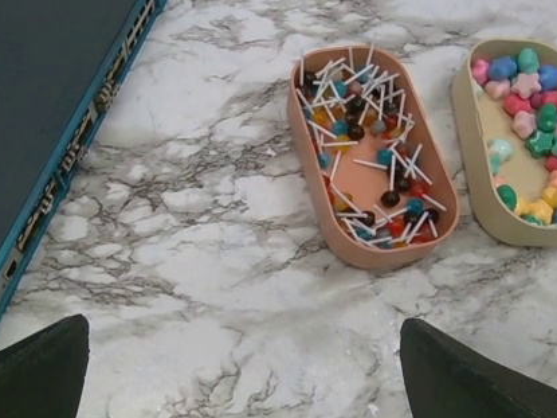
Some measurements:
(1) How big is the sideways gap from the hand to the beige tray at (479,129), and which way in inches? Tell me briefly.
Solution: About 7.1 inches right.
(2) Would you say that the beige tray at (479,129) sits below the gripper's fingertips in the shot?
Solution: No.
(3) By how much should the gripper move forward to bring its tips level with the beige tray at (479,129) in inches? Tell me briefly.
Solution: Around 11.0 inches forward.
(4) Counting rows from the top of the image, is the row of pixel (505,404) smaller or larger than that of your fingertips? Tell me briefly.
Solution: The row number is larger for pixel (505,404).
